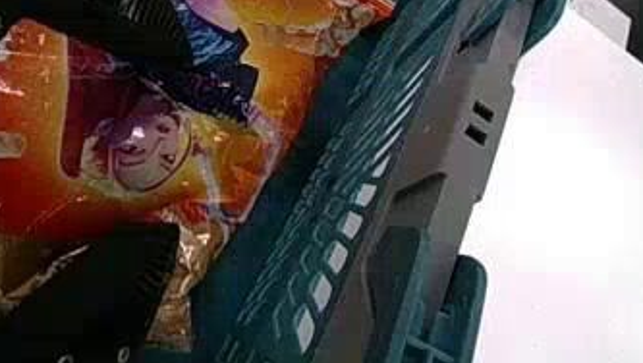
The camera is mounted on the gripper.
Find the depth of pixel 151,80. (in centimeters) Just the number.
17.6
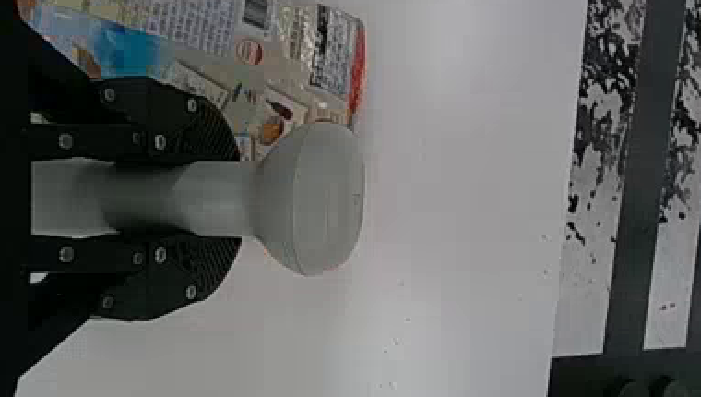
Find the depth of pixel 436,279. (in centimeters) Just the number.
37.2
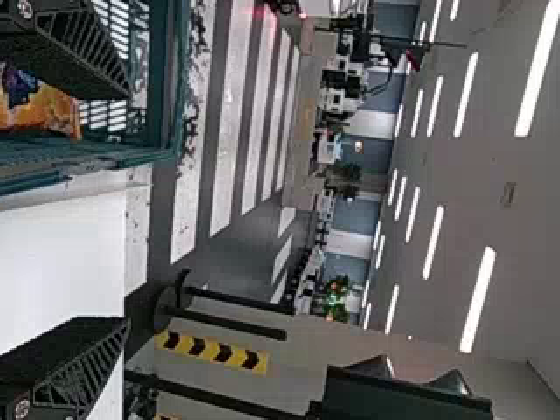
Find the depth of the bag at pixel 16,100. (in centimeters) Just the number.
35.9
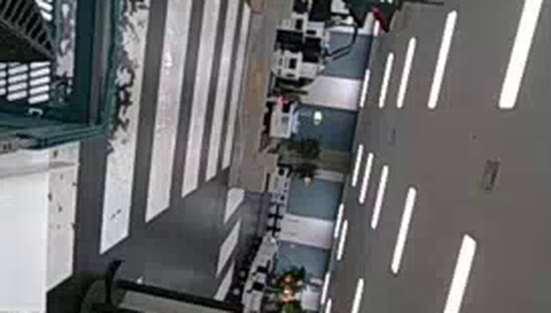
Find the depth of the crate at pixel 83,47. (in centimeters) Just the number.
42.8
